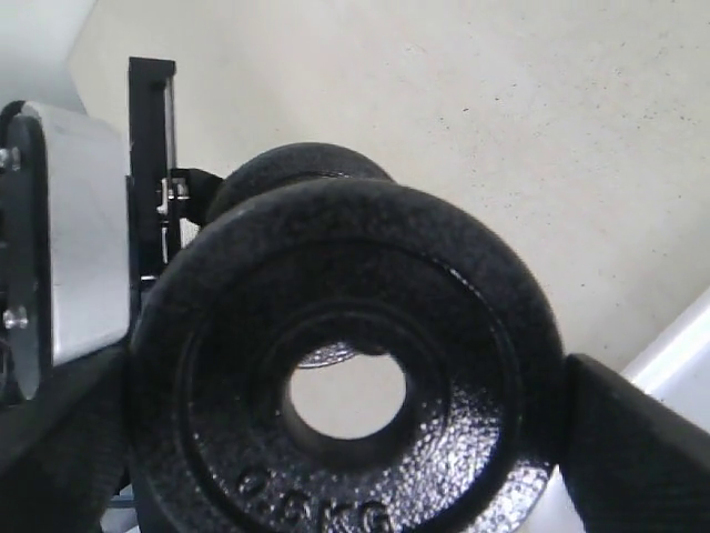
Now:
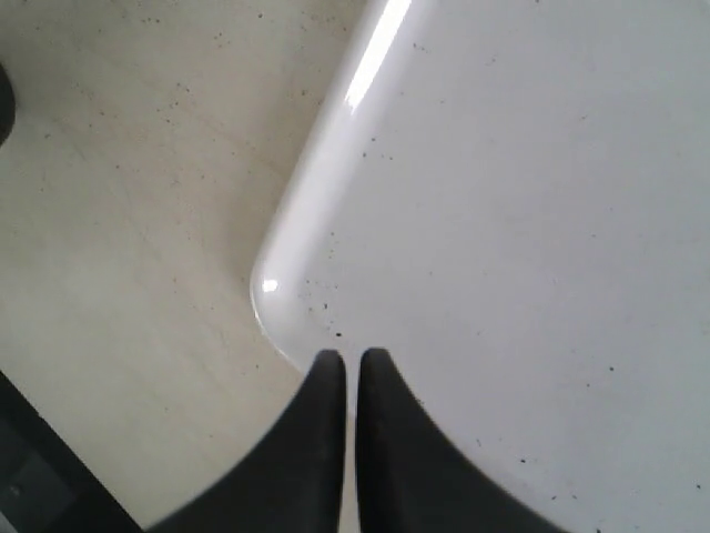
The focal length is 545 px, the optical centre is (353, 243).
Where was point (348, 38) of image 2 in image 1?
[660, 322]
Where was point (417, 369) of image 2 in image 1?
out of view
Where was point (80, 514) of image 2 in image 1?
out of view
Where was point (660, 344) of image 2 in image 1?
out of view
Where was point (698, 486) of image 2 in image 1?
out of view
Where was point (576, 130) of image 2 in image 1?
out of view
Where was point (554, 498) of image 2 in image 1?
out of view
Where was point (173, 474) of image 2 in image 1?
out of view
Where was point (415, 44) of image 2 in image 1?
out of view
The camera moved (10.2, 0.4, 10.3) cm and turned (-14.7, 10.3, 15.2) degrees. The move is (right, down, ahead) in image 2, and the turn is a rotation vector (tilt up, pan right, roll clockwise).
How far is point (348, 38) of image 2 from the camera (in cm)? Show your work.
Match in image 1: (660, 322)
Lens distortion: small
Corrected for the turn = (660, 322) rotated by (14.7, -10.3, -15.2) degrees = (537, 116)
Disparity in x = 537 - 348 = 189 px
Pixels from centre = 537 - 353 = 184 px
Depth = (focal length * move right - pixels from centre * move ahead) / disparity = (545 * 10.2 - 184 * 10.3) / 189 = (5559 - 1895.2) / 189 = 3663.8 / 189 = 19.4 cm
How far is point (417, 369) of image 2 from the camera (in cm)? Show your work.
Match in image 1: out of view, so can't triangulate
Depth: about 21.3 cm
